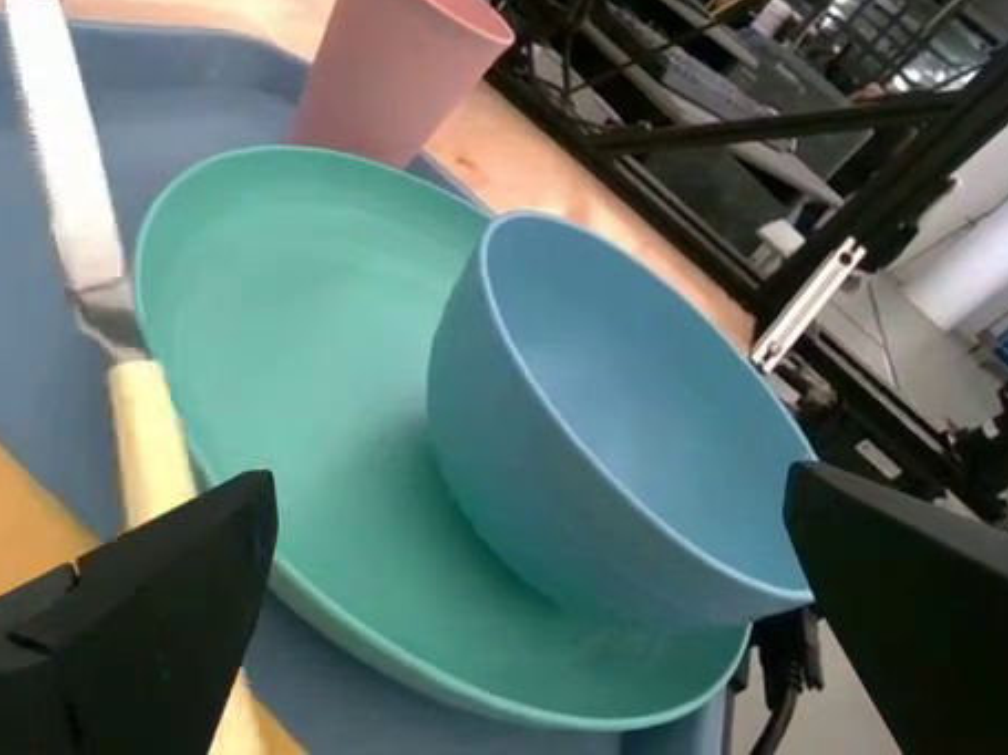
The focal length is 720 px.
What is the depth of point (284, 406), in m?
0.240
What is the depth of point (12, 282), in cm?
21.1
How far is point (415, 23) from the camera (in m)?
0.305
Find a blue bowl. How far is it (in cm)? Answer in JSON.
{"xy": [608, 437], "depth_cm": 29.4}
